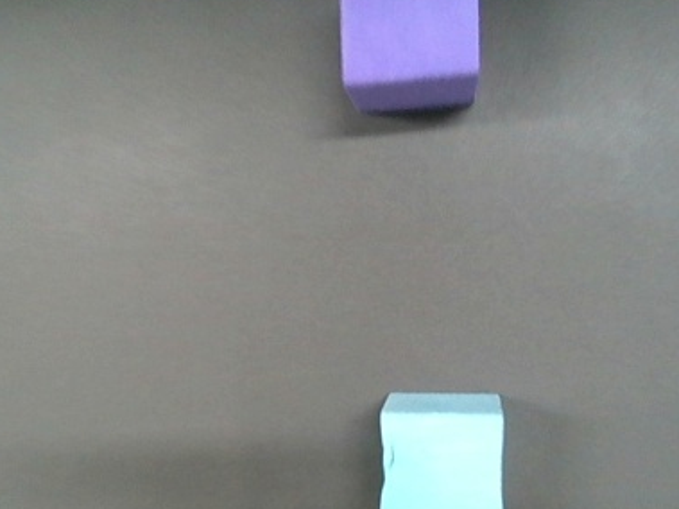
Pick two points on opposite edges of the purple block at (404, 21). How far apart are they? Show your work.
True size ≈ 6.3 cm
Endpoints: (339, 23), (480, 19)
Apparent size = √((480 - 339)² + (23 - 19)²) = 141 px
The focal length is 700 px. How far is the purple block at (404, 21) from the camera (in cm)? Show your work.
Distance = focal length · true size / apparent size = 700 · 6.3 / 141 = 31.3 cm
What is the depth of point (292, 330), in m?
0.392
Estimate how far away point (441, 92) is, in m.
0.334
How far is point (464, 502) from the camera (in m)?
0.319
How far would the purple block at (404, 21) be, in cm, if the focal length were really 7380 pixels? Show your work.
Distance = focal length · true size / apparent size = 7380 · 6.3 / 141 = 329.7 cm
